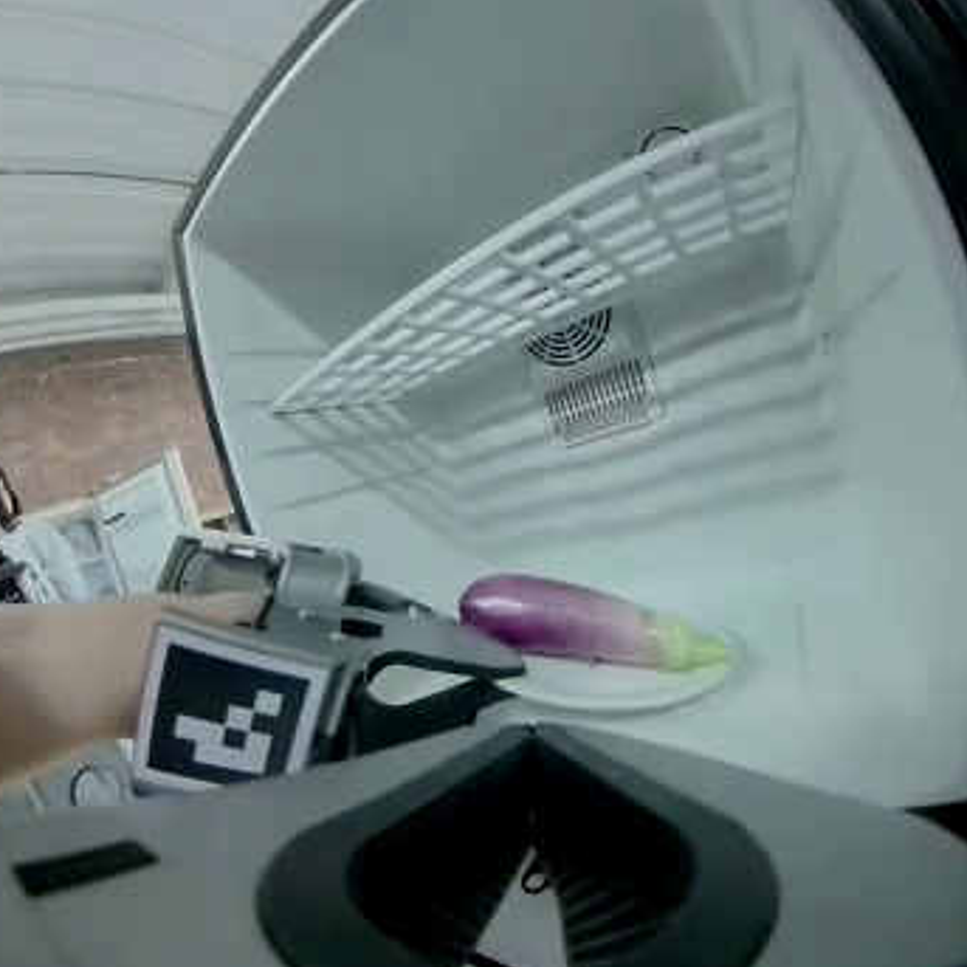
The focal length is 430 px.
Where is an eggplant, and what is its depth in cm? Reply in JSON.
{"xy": [570, 616], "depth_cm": 24.6}
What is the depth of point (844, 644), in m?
0.207
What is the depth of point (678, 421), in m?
0.323
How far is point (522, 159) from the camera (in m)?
0.278
